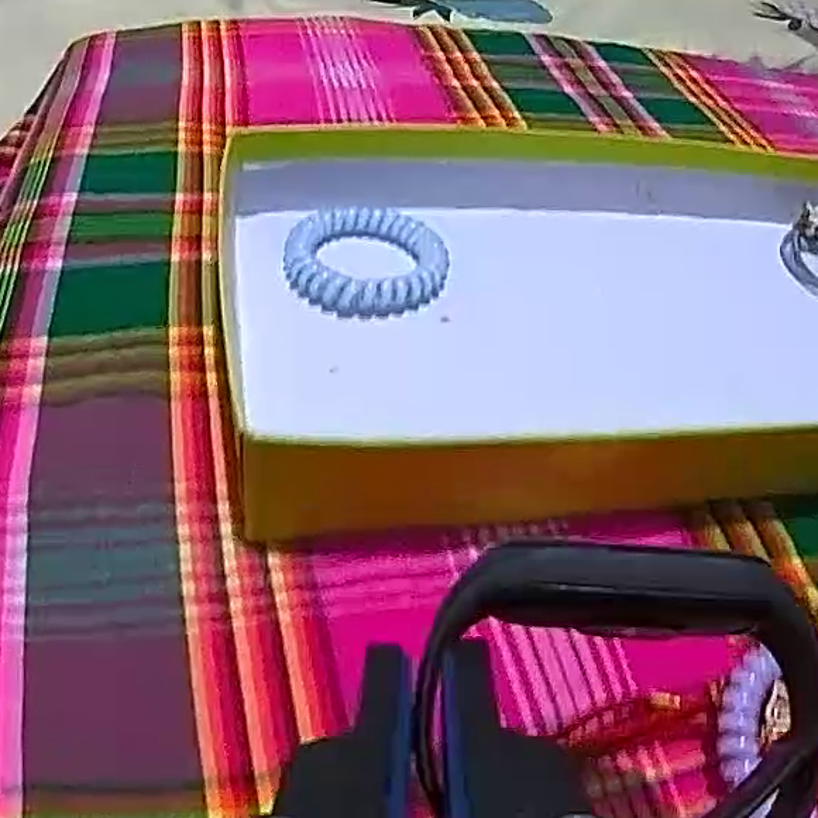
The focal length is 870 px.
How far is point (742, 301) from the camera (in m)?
0.298
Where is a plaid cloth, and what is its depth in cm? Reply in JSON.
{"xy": [92, 679], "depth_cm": 16.9}
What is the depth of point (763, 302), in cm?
29.9
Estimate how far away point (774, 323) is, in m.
0.290
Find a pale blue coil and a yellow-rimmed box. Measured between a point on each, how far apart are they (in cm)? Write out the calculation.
Pale blue coil: pixel (319, 284), depth: about 25.9 cm
Yellow-rimmed box: pixel (617, 347), depth: about 26.7 cm
Difference in the image plane: about 9.4 cm
Depth difference = 26.7 - 25.9 = 0.8 cm
Distance = sqrt(difference in the image plane^2 + depth difference^2) = sqrt(9.4^2 + 0.8^2) = 9.4 cm
